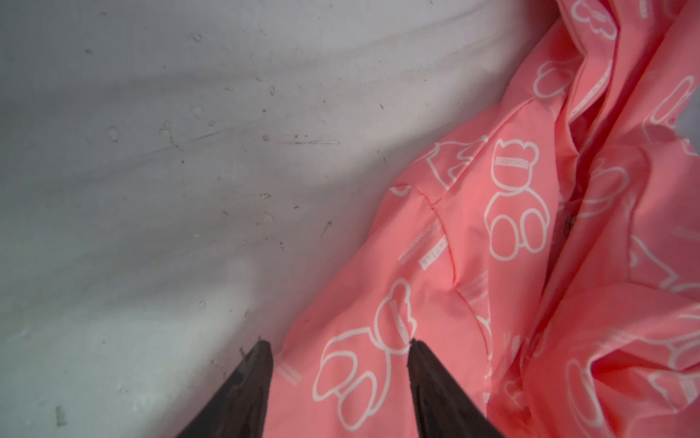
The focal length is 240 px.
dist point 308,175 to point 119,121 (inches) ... 3
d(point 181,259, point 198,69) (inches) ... 3
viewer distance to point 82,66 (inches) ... 4
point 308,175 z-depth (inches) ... 5
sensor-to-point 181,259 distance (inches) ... 4
